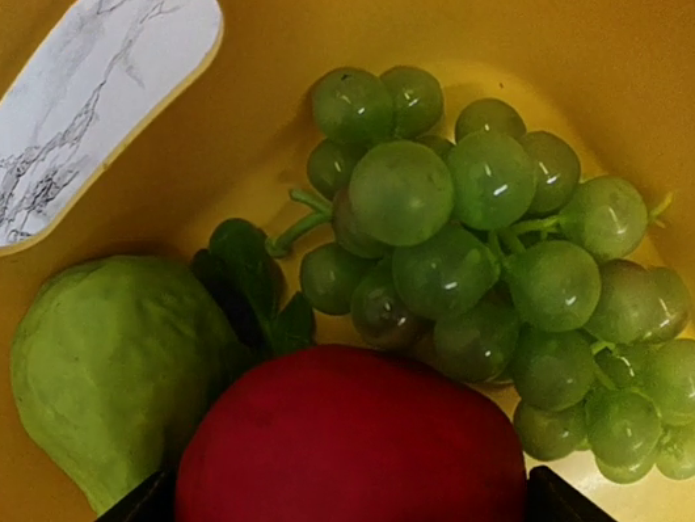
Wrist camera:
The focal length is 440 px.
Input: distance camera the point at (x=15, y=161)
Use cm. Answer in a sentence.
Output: The camera sees the point at (x=15, y=161) at a depth of 7.1cm.
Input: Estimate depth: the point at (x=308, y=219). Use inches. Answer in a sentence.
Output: Seen from the camera, the point at (x=308, y=219) lies at a depth of 4.8in.
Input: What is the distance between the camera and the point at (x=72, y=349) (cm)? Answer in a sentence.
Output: Looking through the camera, the point at (x=72, y=349) is about 8.5cm away.
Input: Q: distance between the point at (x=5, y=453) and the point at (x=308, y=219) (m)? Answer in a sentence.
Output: Between the point at (x=5, y=453) and the point at (x=308, y=219), the distance is 0.123m.
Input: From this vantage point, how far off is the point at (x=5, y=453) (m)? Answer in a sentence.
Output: Measured from the camera, the point at (x=5, y=453) is 0.102m away.
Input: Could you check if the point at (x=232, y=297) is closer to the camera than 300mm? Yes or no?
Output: yes
